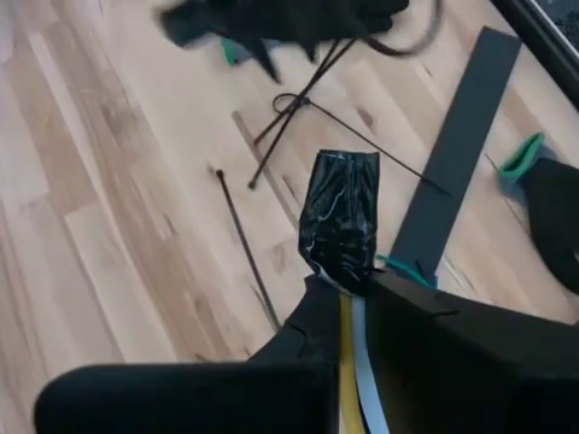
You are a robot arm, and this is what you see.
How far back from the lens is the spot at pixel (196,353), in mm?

408

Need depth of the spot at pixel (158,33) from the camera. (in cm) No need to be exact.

50

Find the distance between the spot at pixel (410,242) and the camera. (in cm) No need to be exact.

41

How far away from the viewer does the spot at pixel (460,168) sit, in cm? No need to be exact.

42

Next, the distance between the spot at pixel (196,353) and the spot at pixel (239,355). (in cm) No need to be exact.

5

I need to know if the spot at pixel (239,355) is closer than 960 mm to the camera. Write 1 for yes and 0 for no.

1

